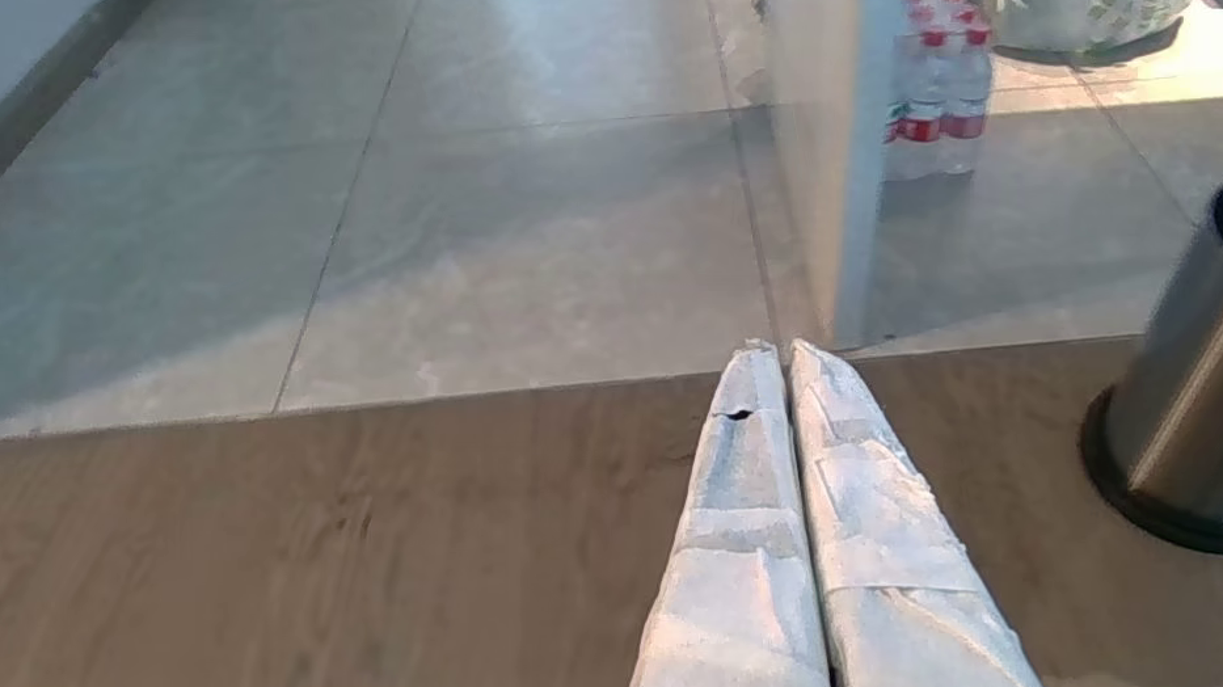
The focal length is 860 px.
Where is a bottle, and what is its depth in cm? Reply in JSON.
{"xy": [973, 66], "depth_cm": 116.1}
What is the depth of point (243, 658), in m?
0.802
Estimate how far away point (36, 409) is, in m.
1.030
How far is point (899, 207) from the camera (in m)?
1.234
